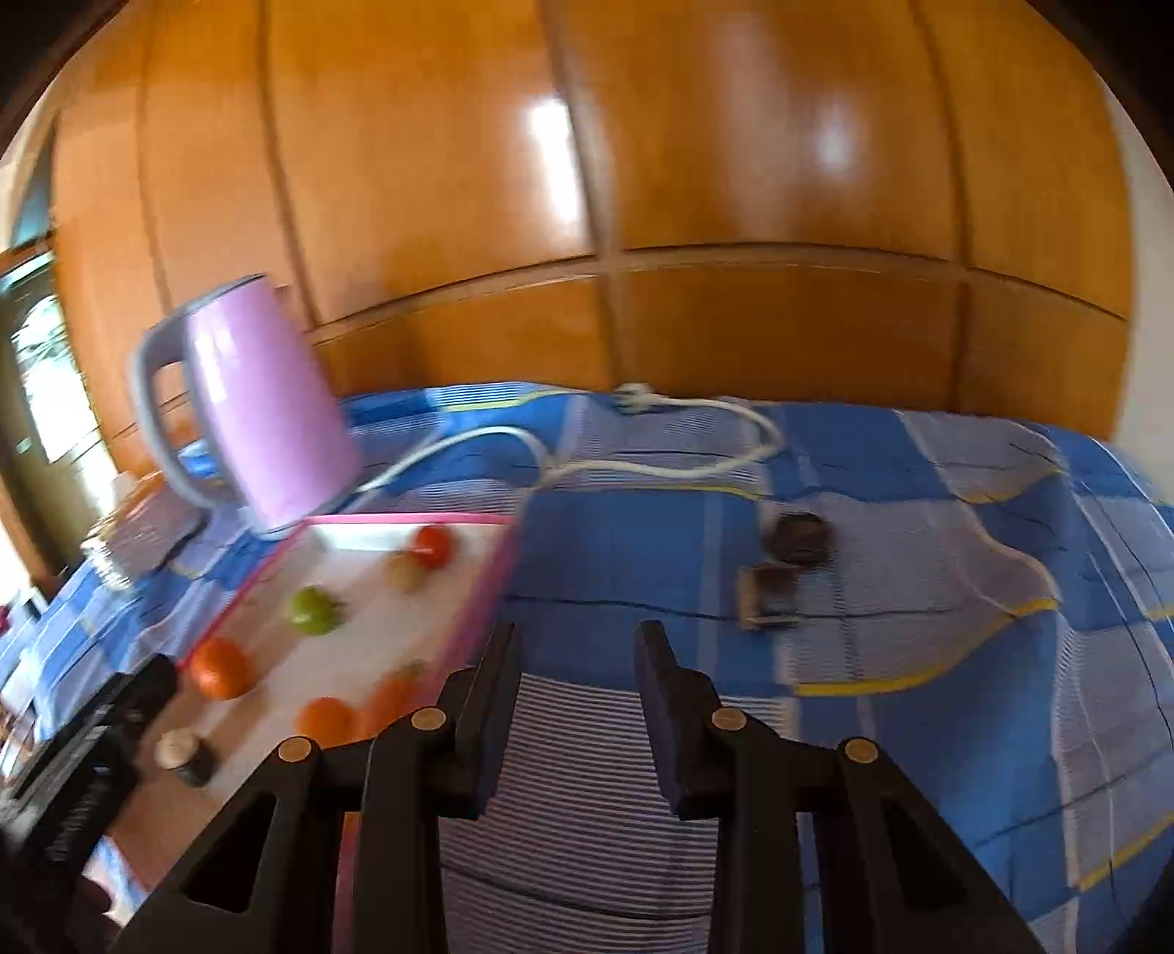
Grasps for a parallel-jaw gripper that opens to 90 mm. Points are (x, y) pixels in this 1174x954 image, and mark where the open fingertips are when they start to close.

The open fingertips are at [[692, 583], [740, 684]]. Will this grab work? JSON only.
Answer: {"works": false, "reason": "misses"}

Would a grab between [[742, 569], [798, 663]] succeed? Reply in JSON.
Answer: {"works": true}

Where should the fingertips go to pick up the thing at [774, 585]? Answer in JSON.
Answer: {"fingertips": [[715, 602], [814, 622]]}

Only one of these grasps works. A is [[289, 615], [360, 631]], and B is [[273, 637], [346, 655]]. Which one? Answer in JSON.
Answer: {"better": "A", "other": "slips"}

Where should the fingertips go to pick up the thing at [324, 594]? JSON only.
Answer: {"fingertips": [[290, 647], [353, 600]]}

